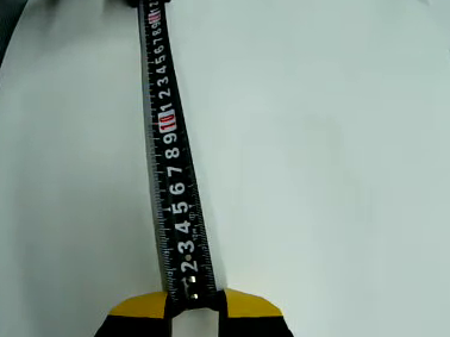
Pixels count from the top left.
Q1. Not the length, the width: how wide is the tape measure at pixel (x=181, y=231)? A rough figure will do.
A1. 2 cm

